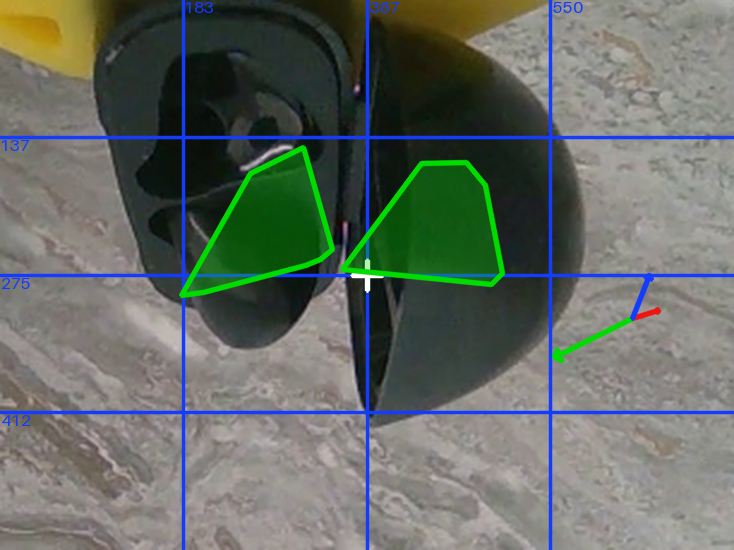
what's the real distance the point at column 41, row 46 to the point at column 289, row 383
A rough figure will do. Roughly 24 cm in a straight line.
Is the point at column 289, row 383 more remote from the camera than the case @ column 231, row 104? Yes
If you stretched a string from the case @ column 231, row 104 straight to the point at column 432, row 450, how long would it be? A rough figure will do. My estimate is 24 cm.
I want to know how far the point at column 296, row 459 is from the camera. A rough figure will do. I'd say 33 cm.
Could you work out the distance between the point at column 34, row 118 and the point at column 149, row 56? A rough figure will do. The distance is about 24 cm.
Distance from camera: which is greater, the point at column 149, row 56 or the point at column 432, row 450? The point at column 432, row 450 lies farther out.
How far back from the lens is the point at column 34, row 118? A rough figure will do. Close to 29 cm.
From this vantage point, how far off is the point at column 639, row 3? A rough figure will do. The depth is 23 cm.
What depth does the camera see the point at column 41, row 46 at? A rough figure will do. Somewhere near 8 cm.
